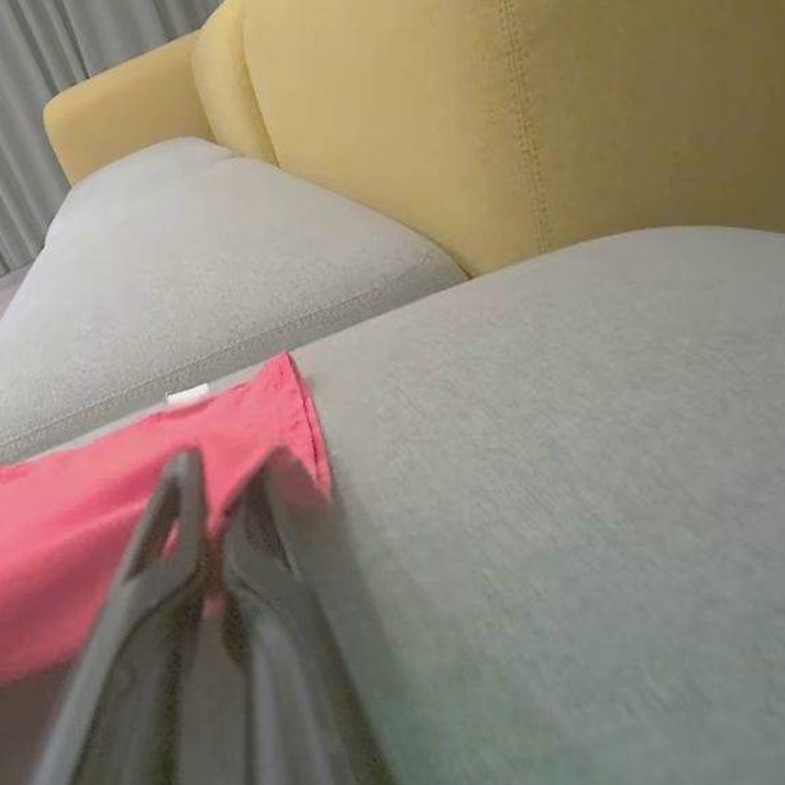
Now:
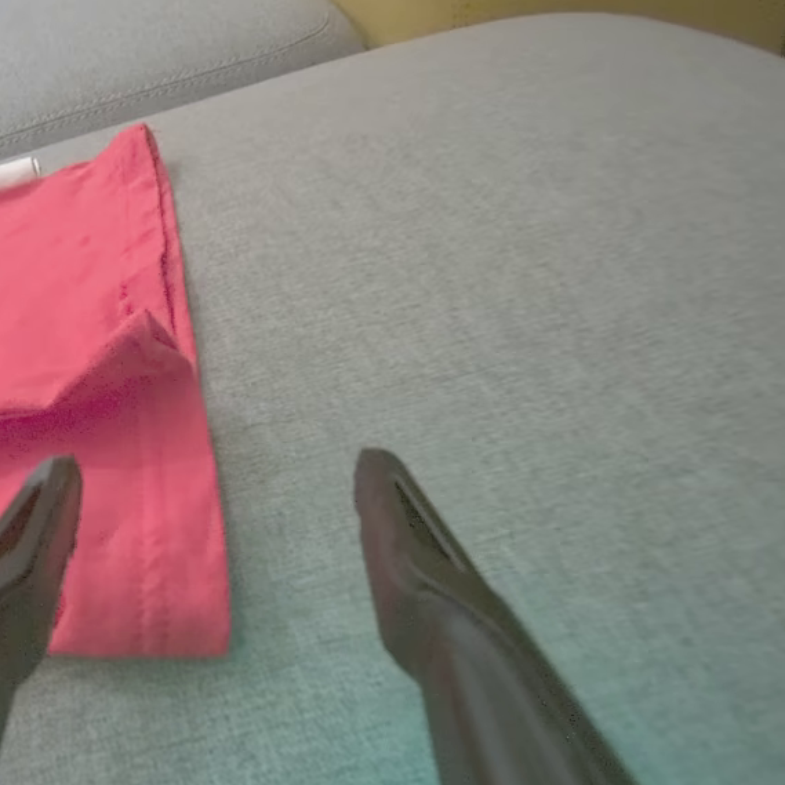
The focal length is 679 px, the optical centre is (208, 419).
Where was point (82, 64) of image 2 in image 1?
[225, 312]
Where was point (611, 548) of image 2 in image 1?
[739, 676]
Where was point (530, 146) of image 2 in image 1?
[621, 354]
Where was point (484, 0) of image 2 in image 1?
[563, 226]
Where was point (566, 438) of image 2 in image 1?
[687, 590]
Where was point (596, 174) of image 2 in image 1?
[681, 372]
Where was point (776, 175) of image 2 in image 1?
out of view
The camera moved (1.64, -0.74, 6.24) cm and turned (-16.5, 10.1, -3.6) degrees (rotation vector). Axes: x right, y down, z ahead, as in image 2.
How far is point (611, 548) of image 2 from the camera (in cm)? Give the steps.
Same point in image 1: (739, 676)
Lens distortion: too large to triangulate
Depth by eye ≈ 13.7 cm
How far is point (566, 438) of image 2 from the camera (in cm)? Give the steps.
Same point in image 1: (687, 590)
Lens distortion: too large to triangulate
Depth by eye ≈ 15.6 cm
